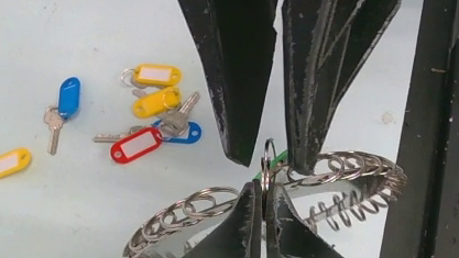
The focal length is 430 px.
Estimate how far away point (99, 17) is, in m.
0.470
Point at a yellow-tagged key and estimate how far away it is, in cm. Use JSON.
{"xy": [14, 160], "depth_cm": 38.9}
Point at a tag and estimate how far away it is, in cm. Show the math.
Position in the image: (146, 141)
Edges: (111, 157), (159, 134)
Apparent span = sqrt((159 - 111)**2 + (157 - 134)**2) = 53 px
Real span ~ 4.7 cm
Depth = focal length * real span / apparent span = 430 * 4.7 / 53 = 38.1 cm
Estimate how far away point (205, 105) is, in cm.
42.1
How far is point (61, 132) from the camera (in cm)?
41.1
